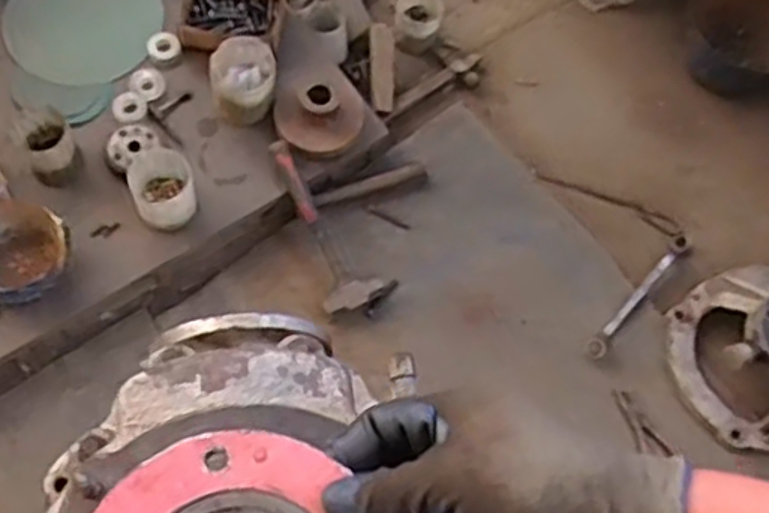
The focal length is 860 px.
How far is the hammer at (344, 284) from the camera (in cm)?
153.4
